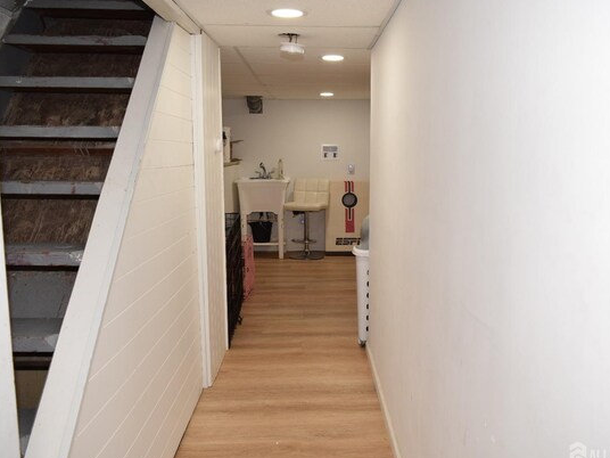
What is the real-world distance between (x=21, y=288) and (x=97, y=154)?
2.32ft

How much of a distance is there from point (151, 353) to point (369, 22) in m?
2.00

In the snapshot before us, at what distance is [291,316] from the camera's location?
5.02 m

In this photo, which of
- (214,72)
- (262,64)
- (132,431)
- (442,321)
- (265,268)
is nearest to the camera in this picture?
(442,321)

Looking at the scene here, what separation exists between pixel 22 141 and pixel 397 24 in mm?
1765

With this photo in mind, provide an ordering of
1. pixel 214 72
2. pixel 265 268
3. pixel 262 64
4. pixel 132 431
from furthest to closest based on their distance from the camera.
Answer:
pixel 265 268 > pixel 262 64 > pixel 214 72 > pixel 132 431

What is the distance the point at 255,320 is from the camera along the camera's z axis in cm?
490

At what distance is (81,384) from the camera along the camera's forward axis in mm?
1551

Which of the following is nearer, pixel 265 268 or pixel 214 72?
pixel 214 72

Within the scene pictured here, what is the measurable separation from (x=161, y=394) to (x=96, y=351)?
94cm

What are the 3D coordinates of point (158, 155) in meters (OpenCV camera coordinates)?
(-0.64, -0.32, 2.43)

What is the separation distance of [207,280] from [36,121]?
1346 mm

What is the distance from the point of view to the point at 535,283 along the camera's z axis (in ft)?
3.30

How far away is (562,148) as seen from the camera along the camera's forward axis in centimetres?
90

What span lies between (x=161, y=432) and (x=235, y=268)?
2.21 m

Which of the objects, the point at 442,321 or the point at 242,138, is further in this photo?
the point at 242,138

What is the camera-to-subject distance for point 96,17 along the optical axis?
3002mm

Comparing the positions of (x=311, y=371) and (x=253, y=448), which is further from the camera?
(x=311, y=371)

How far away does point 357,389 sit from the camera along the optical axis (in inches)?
139

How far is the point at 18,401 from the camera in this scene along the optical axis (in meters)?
2.14

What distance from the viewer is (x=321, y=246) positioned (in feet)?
26.3

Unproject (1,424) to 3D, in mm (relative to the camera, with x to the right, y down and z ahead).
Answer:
(-643, 414, 1192)

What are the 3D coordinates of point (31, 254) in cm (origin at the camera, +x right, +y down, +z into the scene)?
(-94, 9, 192)
